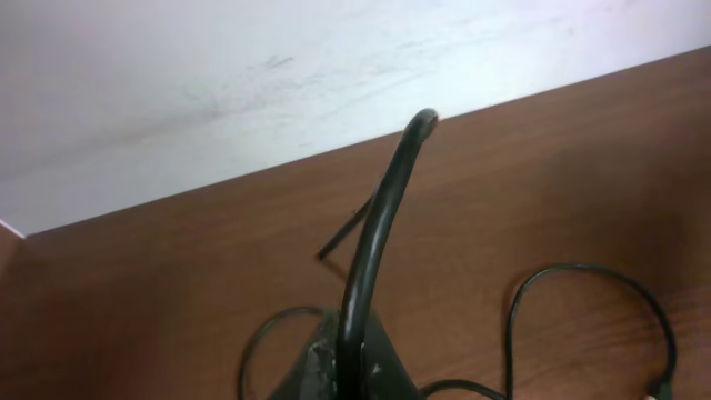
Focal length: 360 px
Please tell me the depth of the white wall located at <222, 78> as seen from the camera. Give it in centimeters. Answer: 51.2 cm
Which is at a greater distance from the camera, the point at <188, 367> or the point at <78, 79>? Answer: The point at <78, 79>
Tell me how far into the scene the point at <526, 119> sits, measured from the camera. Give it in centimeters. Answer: 59.4 cm
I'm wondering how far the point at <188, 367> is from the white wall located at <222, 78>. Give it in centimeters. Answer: 37.8 cm
